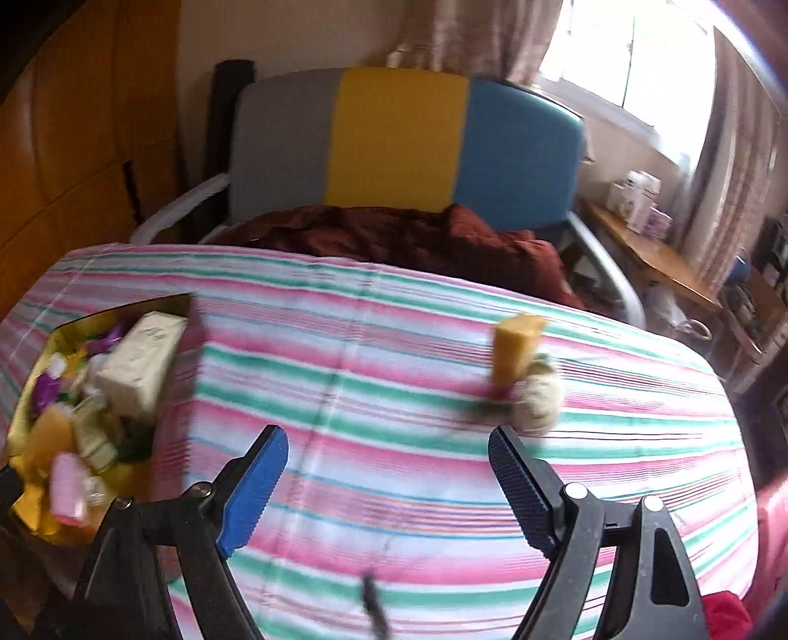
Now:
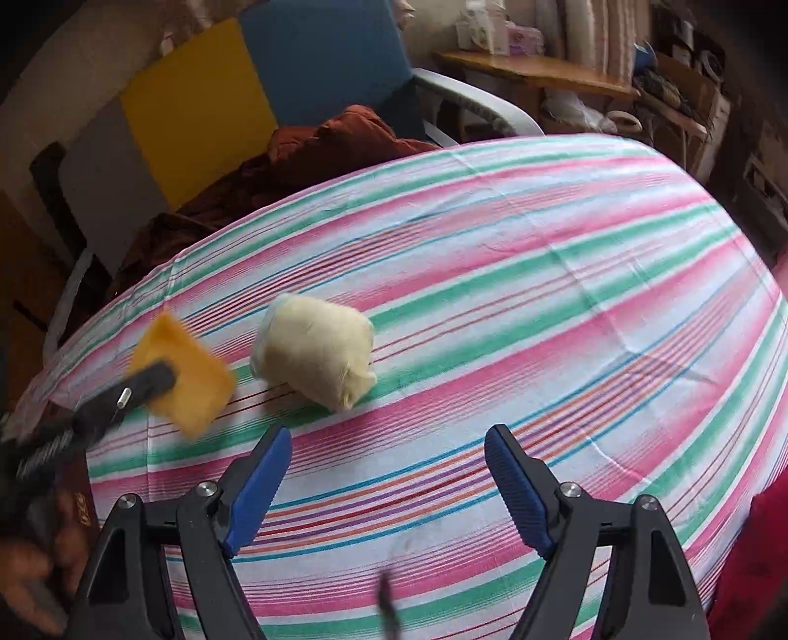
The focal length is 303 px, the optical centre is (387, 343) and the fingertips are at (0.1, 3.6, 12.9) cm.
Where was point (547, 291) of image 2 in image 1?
[620, 438]
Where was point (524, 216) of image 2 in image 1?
[623, 388]
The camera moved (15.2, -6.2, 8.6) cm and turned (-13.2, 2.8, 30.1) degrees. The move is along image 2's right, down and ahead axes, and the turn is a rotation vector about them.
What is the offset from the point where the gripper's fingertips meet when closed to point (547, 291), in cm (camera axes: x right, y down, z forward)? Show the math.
In image 1: (620, 438)
Lens distortion: too large to triangulate
Depth ≈ 19.0 cm
Right of the camera ≈ 11.3 cm
Down from the camera ≈ -3.7 cm
Offset = (right, down, depth) - fingertips = (11.3, -3.7, 19.0) - (0.1, 3.6, 12.9) = (11.2, -7.3, 6.1) cm
Between the fingers? no
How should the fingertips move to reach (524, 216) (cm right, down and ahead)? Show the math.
In image 1: (623, 388)
Lens distortion: too large to triangulate
Depth ≈ 22.7 cm
Right of the camera ≈ 11.9 cm
Down from the camera ≈ -11.0 cm
Offset = (right, down, depth) - fingertips = (11.9, -11.0, 22.7) - (0.1, 3.6, 12.9) = (11.8, -14.6, 9.8) cm
Between the fingers? no
